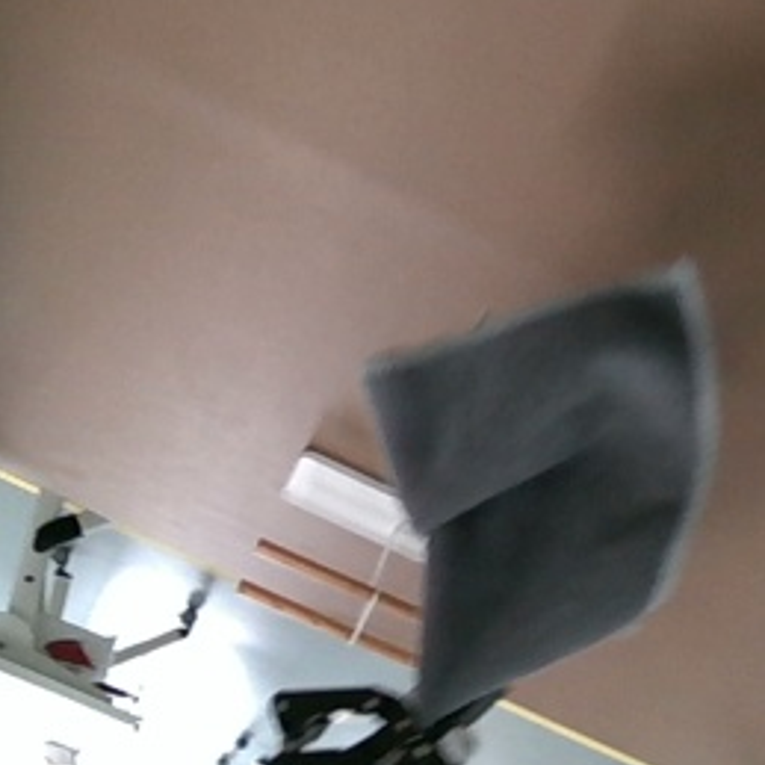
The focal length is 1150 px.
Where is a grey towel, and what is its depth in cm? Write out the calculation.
Pixel: (550, 438)
Opposite edges: (503, 327), (602, 636)
Apparent span = √((602 − 503)² + (636 − 327)²) = 324 px
Real span ≈ 15.7 cm
Distance from the camera = focal length × real span ÷ apparent span = 1150 × 15.7 ÷ 324 = 55.7 cm
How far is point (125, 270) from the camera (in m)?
0.951
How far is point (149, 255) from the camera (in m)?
0.923
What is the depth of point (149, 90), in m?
0.766
